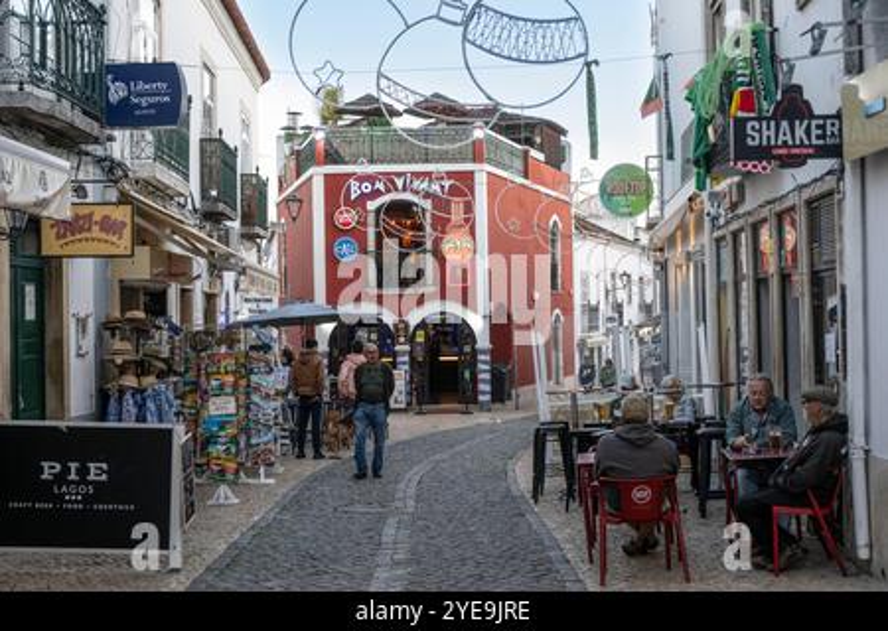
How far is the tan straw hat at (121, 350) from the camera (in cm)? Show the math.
Edges: (110, 353), (137, 353)
True size ≈ 25.6 cm
Apparent size = 137 − 110 = 27 px
Focal length ≈ 1220 px
Depth = focal length × true size / apparent size = 1220 × 25.6 / 27 = 1156.7 cm
